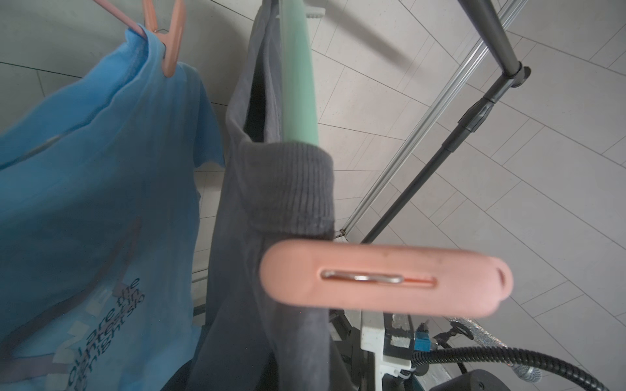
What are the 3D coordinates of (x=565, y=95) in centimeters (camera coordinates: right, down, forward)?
(65.5, -25.9, 55.0)

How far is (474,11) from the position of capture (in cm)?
20.8

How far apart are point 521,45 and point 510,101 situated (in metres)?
0.134

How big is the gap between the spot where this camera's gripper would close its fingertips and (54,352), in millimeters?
269

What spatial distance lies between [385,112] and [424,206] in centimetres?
38.2

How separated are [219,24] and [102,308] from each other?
1.149 ft

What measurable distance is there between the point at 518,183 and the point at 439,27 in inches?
17.98

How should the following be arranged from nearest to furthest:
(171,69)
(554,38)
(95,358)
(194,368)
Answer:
1. (194,368)
2. (171,69)
3. (95,358)
4. (554,38)

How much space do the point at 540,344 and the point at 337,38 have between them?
90.9 centimetres

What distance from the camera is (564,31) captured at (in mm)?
545

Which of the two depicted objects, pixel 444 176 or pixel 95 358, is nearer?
pixel 95 358

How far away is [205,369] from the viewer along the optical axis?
6.7 cm

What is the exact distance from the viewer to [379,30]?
421 millimetres

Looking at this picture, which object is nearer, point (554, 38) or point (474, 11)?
point (474, 11)

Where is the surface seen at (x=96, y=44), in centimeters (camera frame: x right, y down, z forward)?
(-23.0, -16.7, 24.3)

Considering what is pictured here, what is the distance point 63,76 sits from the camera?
9.64 inches

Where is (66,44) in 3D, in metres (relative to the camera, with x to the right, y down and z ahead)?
(-0.251, -0.159, 0.231)

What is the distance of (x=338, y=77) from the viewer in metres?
0.444

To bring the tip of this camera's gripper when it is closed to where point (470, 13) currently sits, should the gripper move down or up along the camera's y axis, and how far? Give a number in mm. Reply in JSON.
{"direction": "up", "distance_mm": 225}

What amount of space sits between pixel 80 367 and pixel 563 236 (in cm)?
97.2

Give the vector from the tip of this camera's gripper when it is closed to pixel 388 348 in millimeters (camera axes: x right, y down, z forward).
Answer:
(95, 101, 150)

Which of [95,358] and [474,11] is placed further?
[95,358]

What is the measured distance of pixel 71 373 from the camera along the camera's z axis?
215 mm

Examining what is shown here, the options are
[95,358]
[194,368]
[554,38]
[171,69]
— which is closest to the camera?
[194,368]

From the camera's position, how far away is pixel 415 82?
0.585 meters

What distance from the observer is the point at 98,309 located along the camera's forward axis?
0.775 ft

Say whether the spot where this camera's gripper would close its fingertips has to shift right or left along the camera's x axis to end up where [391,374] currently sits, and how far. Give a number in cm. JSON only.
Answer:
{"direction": "right", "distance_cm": 2.7}
